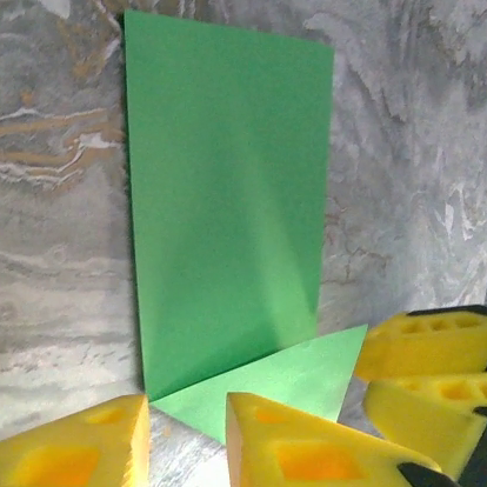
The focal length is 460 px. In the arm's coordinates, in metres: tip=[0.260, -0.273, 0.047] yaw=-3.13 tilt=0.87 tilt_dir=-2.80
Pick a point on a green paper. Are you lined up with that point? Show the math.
Green paper: pixel (228, 102)
Spot straight below the gripper: (84, 368)
Offset right in the picture ≈ 0.055 m
Offset up in the picture ≈ 0.067 m
Picture right, in the arm's axes = (cos(yaw), sin(yaw)) = (cos(-3.13), sin(-3.13)) = (-1.000, -0.012)
Picture up, in the arm's axes = (-sin(yaw), cos(yaw)) = (0.012, -1.000)
Move = offset right × picture right + offset up × picture up = 0.055 × (-1.000, -0.012) + 0.067 × (0.012, -1.000) = (-0.054, -0.068) m
Goal = tip + move = (0.260, -0.273) + (-0.054, -0.068) = (0.206, -0.341) m
Length of the move = √((-0.054)² + (-0.068)²) = 0.087 m
Lined up (within 0.02 m)? 0.087 ≥ 0.02, so no
